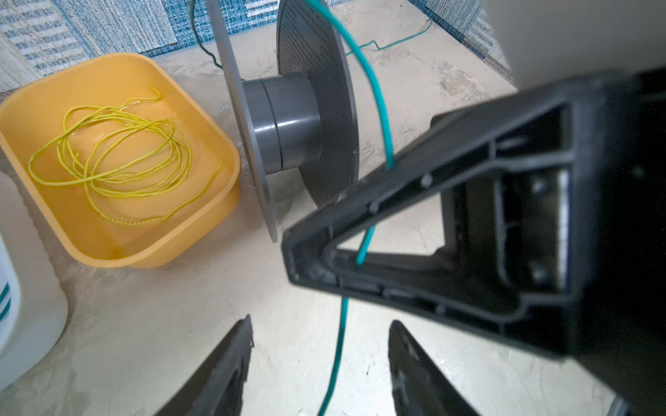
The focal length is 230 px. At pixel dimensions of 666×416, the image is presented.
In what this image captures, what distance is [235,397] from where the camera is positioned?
0.264 ft

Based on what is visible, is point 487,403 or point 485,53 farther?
point 485,53

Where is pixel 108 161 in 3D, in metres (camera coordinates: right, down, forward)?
(-0.271, -0.047, 0.298)

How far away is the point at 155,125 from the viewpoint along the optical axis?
1.049 ft

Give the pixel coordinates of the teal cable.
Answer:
(382,107)

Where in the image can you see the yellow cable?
(119, 151)

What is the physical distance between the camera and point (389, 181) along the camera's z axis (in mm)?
65

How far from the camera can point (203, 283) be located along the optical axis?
0.834 ft

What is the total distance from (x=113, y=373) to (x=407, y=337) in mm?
279

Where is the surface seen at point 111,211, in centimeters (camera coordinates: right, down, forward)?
(-24.3, 1.2, 27.3)

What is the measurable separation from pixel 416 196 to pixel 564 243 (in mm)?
34

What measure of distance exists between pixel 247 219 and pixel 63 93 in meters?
0.260

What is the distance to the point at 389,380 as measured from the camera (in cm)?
23.8

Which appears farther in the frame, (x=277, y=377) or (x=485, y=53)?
(x=485, y=53)

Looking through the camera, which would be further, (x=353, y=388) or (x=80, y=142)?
(x=80, y=142)

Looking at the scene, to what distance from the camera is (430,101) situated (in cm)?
42.2

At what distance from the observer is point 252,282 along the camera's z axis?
260 mm

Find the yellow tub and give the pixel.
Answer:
(172,252)

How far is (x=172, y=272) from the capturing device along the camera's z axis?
25.5cm

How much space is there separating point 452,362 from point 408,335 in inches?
9.42
